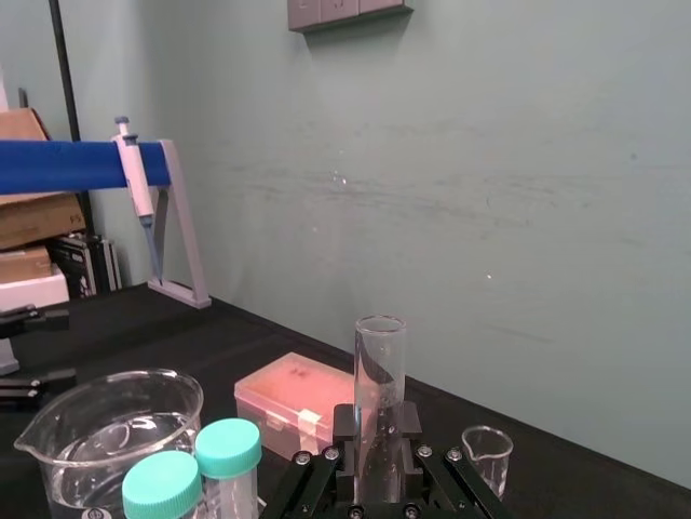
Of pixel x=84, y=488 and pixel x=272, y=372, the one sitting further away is pixel x=272, y=372.
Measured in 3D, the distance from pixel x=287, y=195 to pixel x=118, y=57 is 83.9cm.
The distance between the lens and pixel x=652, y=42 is 52.5cm.
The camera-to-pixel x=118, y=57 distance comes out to 133.2cm.
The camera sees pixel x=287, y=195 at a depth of 99.3cm.
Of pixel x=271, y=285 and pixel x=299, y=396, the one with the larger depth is pixel x=271, y=285.
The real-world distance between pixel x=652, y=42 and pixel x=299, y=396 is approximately 59.6cm.
